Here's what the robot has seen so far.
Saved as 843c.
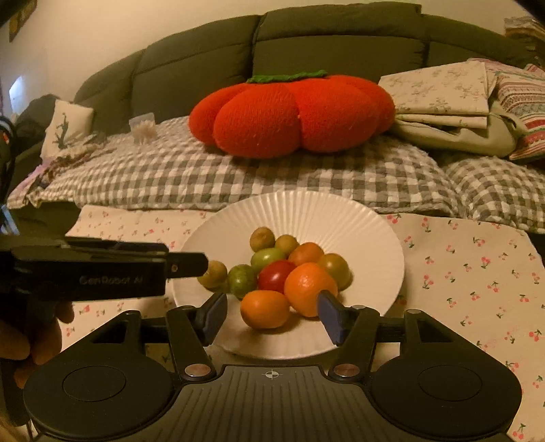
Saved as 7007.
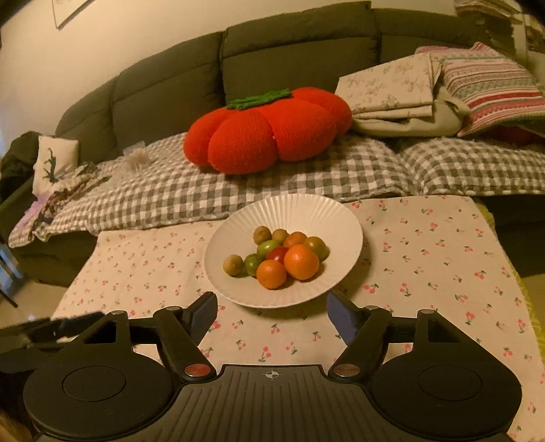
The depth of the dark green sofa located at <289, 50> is 28.6 inches.
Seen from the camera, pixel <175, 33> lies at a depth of 33.6 inches.
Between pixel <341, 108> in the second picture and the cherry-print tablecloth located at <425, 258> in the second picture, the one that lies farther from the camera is pixel <341, 108> in the second picture.
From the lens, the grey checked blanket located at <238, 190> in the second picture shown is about 18.4 inches away.
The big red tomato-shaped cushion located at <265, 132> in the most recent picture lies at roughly 16.2 inches from the camera.
